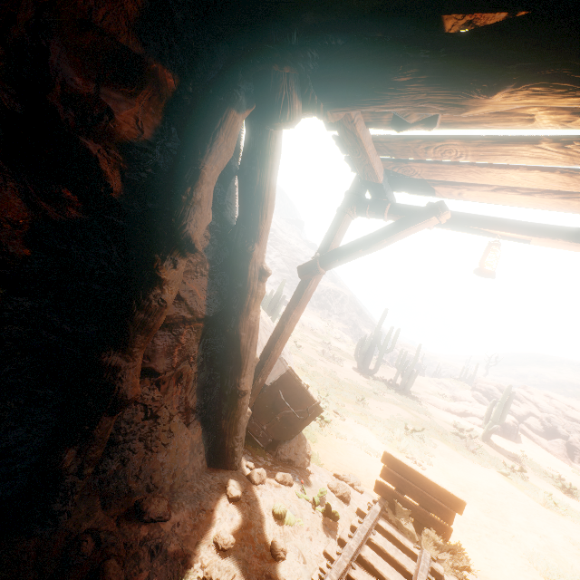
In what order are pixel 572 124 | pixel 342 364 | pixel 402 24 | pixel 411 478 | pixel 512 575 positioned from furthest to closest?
pixel 342 364 → pixel 512 575 → pixel 411 478 → pixel 572 124 → pixel 402 24

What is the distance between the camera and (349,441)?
8055 mm

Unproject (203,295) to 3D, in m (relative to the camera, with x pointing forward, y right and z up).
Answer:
(2.99, -0.89, -0.06)

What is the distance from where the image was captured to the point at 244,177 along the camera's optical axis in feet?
9.06

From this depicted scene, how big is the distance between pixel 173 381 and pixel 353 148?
3267 mm

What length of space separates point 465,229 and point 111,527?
480 centimetres

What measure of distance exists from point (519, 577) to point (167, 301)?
7.59m

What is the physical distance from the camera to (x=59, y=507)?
7.13 ft

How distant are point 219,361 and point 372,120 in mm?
3239

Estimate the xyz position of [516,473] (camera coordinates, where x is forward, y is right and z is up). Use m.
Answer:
(12.19, 9.50, -7.71)

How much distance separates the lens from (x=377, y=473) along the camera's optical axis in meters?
6.82

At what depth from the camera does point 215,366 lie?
3.64m

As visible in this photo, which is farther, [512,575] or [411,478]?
[512,575]

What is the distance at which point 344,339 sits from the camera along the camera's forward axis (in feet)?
124

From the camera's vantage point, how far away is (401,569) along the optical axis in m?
3.48

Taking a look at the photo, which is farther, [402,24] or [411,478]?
[411,478]

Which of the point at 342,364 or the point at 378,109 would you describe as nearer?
the point at 378,109

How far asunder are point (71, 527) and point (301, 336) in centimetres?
2778

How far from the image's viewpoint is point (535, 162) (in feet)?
8.74

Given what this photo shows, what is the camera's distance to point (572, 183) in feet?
8.97

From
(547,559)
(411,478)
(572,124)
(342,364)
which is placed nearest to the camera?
(572,124)

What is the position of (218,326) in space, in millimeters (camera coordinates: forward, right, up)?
(3398, -834, -430)

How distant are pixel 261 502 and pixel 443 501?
265cm
